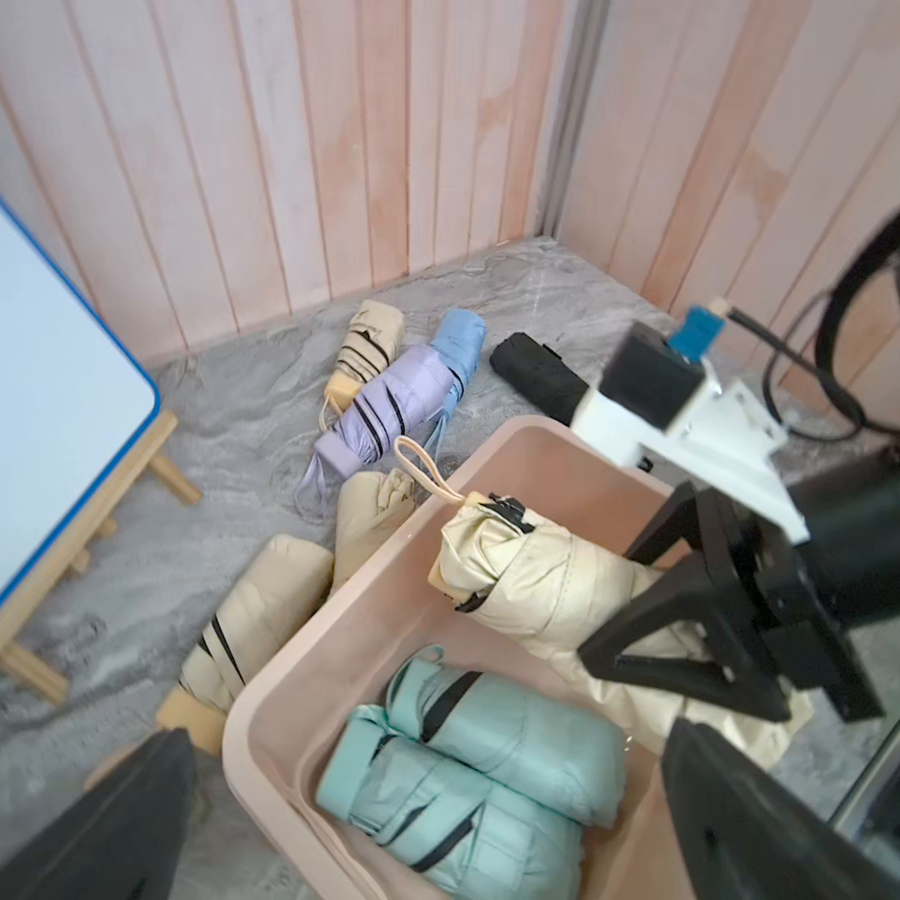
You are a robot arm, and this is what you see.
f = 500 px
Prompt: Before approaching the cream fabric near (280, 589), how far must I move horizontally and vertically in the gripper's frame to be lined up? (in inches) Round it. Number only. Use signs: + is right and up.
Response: -5, -7

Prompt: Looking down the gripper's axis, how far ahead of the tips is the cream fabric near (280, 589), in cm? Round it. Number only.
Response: 24

